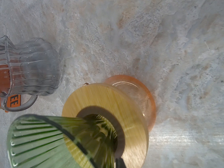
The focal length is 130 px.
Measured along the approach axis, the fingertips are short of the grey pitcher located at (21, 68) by 139 mm.
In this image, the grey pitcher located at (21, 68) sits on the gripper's left.
